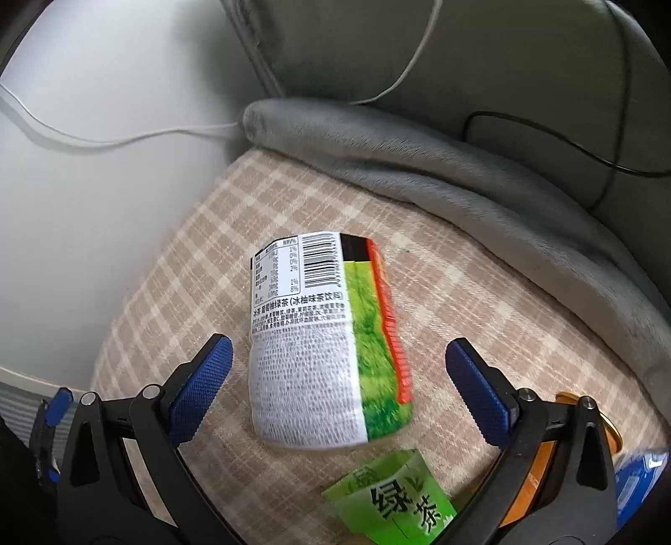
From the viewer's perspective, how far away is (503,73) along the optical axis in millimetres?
96

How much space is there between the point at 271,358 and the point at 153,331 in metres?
0.195

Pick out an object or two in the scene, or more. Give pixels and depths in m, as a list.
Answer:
- cup (323, 344): 0.096 m

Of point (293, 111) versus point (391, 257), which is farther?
point (293, 111)

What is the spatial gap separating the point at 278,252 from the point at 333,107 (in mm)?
163

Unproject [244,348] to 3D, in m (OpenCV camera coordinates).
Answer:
(-0.071, 0.064, 0.184)

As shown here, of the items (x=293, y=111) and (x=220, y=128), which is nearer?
(x=293, y=111)

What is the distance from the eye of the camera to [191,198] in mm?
319

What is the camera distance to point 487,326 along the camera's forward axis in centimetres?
15.5

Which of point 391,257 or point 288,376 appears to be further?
point 391,257

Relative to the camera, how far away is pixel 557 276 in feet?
0.423

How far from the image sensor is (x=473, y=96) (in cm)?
12.8

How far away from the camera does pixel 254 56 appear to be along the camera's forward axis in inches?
9.10

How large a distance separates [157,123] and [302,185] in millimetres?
203

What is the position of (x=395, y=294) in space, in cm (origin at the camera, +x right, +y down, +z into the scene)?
(4.1, 2.0, 17.8)

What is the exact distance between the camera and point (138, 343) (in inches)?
8.11

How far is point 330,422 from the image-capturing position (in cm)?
8.3

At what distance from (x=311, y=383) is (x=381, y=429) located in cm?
3.4
